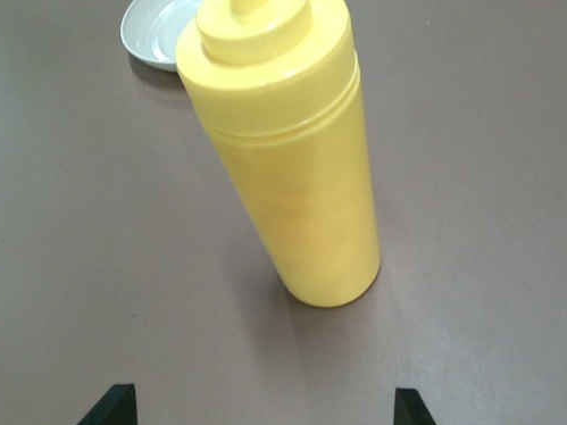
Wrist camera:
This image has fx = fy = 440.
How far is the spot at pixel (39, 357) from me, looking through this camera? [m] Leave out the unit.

0.291

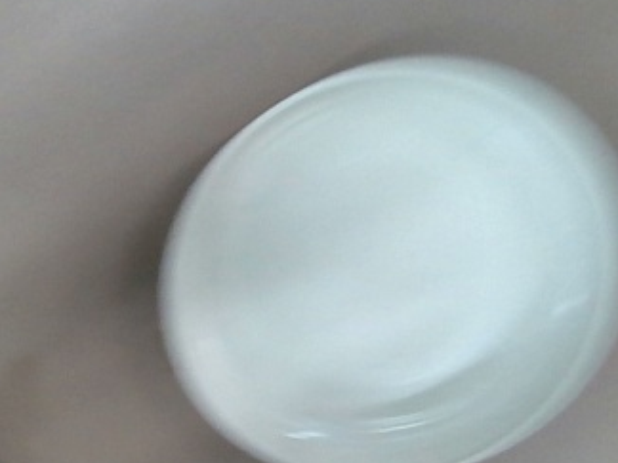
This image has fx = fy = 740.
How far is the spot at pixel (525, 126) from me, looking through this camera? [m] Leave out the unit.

0.325

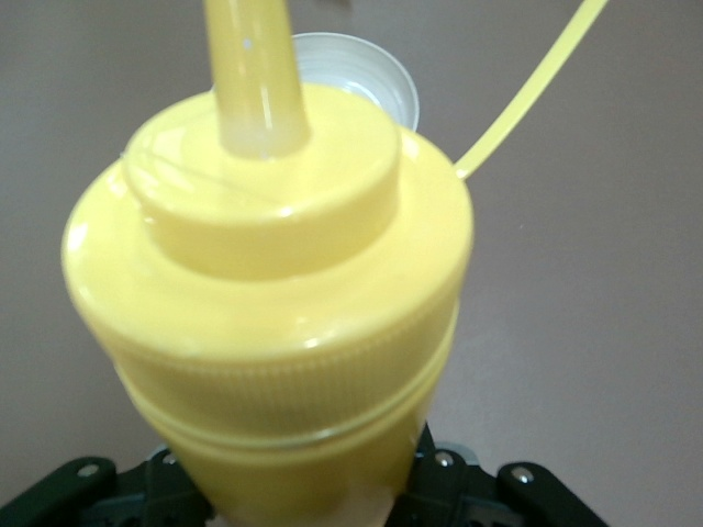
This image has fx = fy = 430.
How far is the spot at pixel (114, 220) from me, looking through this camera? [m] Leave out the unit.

0.080

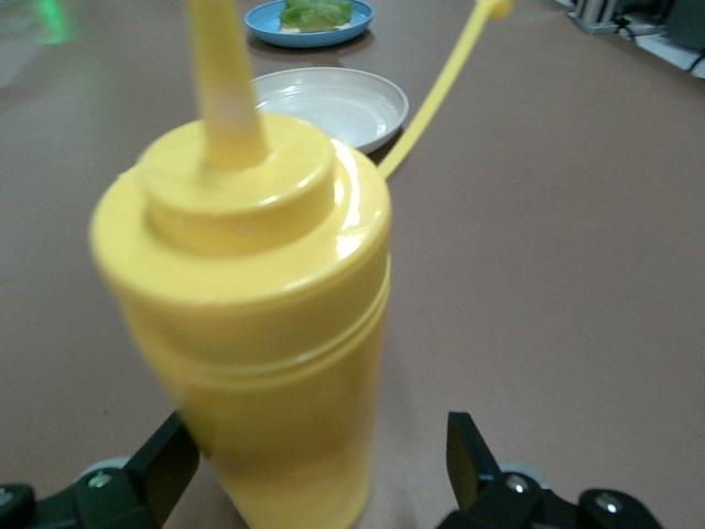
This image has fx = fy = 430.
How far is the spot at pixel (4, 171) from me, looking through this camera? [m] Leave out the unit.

0.409

